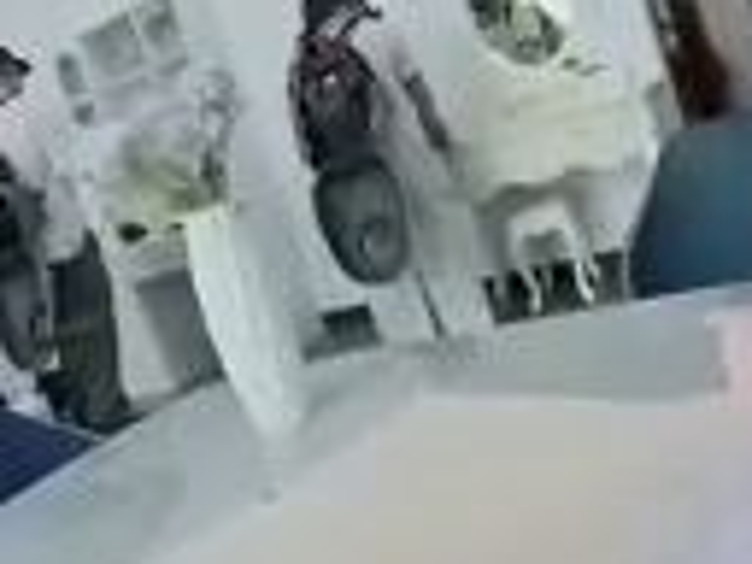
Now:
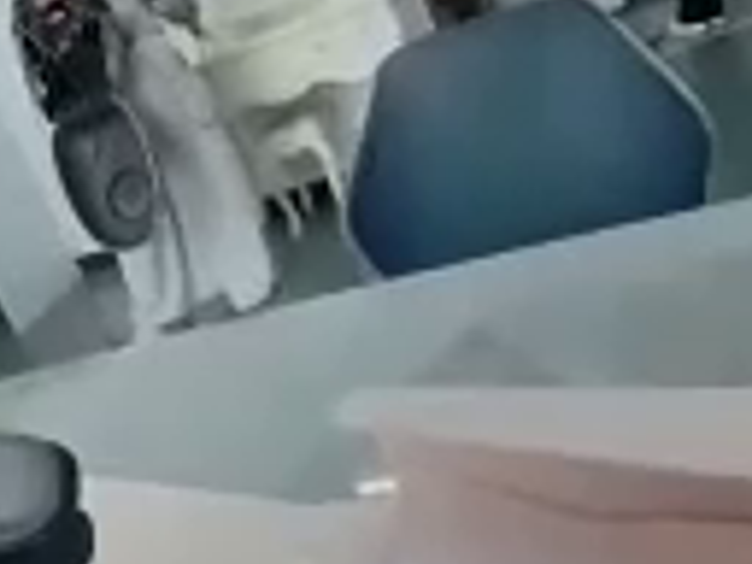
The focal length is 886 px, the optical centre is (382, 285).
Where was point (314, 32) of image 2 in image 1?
[571, 120]
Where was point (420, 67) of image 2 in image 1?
[699, 147]
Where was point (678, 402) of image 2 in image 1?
out of view
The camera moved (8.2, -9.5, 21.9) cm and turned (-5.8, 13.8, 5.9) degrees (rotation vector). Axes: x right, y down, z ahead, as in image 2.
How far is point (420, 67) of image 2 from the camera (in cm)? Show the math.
Match in image 1: (699, 147)
Lens distortion: too large to triangulate
Estimated depth: about 110.8 cm
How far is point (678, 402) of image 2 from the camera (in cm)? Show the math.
Match in image 1: out of view, so can't triangulate
Estimated depth: about 26.1 cm
